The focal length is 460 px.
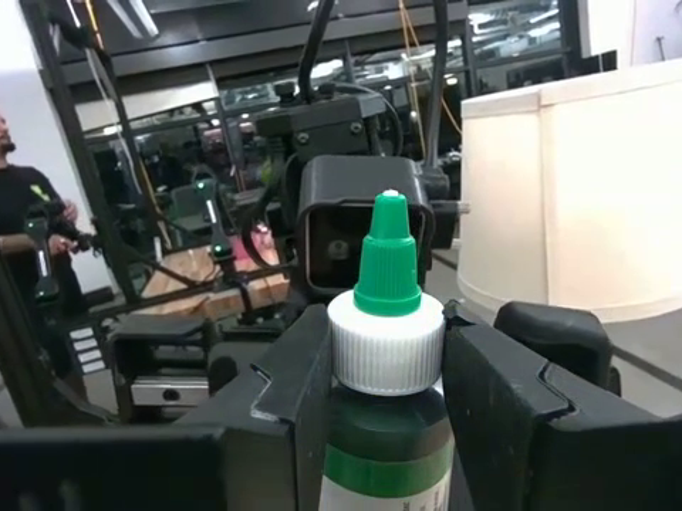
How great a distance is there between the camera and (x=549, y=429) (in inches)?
2.46

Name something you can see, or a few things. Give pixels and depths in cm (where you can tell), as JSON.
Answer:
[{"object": "white cap", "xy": [385, 348], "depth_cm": 9.3}, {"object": "person", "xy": [13, 185]}]

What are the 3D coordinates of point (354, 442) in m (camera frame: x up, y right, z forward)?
(-0.039, 0.003, 0.096)

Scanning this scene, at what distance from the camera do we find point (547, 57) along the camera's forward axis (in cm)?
443.3

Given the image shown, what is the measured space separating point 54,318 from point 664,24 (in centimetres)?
497.9

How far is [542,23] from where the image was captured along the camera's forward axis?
4.367 metres

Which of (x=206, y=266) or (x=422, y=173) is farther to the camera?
(x=206, y=266)

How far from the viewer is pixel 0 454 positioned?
3.5 cm

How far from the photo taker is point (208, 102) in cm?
426.4

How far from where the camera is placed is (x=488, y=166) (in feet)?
1.422

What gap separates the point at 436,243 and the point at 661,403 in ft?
7.229

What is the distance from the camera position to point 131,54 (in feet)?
13.579

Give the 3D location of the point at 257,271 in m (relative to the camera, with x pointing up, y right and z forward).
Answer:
(-0.059, -0.307, 1.715)

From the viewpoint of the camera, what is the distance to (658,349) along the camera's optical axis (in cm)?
218.0

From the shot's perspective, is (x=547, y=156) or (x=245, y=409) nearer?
(x=245, y=409)

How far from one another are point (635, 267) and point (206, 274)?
1.641m

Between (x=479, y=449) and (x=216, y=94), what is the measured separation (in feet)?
15.086

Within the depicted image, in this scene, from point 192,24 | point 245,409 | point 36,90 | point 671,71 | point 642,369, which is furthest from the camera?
point 192,24
